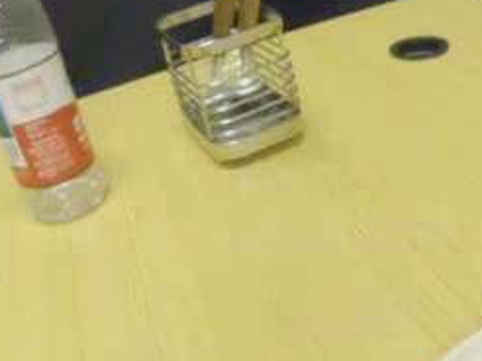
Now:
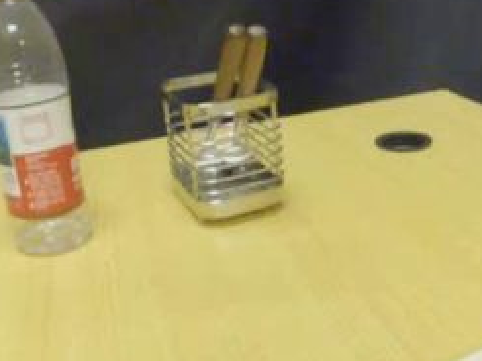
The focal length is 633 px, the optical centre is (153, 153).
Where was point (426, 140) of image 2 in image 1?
[441, 44]
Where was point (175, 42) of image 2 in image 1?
out of view
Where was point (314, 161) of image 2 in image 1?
[329, 81]
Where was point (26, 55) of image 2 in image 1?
[6, 20]
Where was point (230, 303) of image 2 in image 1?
[265, 256]
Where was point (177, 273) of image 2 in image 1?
[205, 227]
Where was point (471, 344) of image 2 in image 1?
out of view
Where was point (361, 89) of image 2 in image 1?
out of view
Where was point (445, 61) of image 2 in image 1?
out of view
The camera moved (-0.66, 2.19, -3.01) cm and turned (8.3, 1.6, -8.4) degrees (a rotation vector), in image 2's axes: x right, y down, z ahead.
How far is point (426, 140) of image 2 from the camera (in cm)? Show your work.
Same point in image 1: (441, 44)
Lens distortion: too large to triangulate
Estimated depth ≈ 60.5 cm
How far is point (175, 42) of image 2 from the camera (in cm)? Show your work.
Same point in image 1: out of view, so can't triangulate
Estimated depth ≈ 83.0 cm
